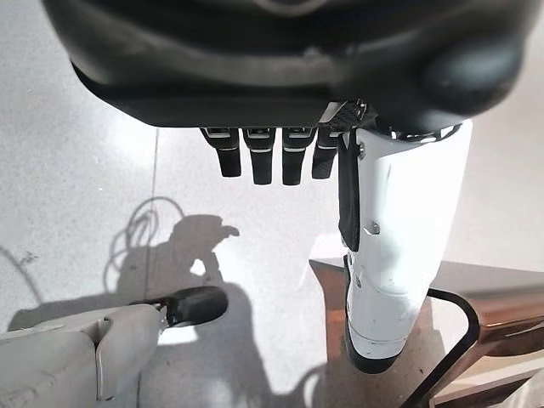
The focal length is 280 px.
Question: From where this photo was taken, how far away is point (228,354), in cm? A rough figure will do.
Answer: ~46 cm

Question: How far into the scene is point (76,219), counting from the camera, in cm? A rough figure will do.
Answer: ~47 cm

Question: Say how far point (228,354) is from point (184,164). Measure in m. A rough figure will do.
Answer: ~0.35 m

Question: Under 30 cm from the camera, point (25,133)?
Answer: No

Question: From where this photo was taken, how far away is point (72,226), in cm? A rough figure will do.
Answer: ~46 cm

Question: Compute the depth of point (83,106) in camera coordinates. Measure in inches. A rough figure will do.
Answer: ~21 in

